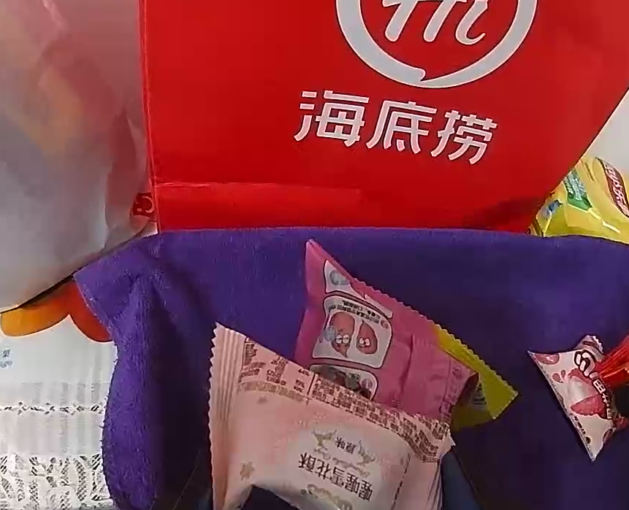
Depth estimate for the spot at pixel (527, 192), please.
0.236 metres
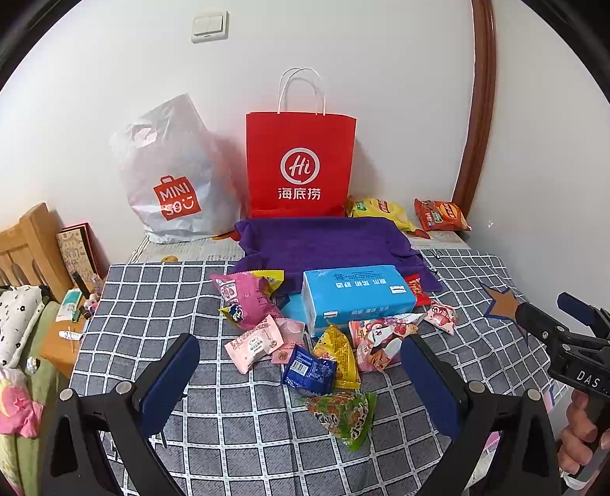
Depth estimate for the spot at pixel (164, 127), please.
0.337 metres
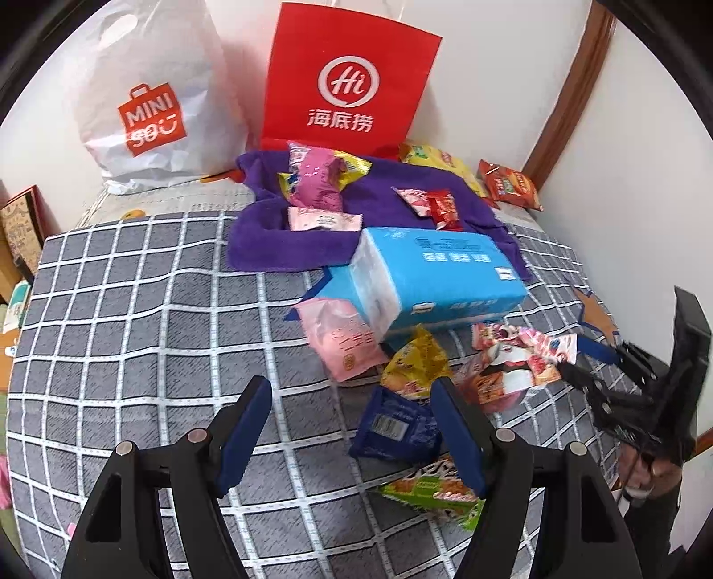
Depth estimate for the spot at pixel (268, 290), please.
0.232 metres
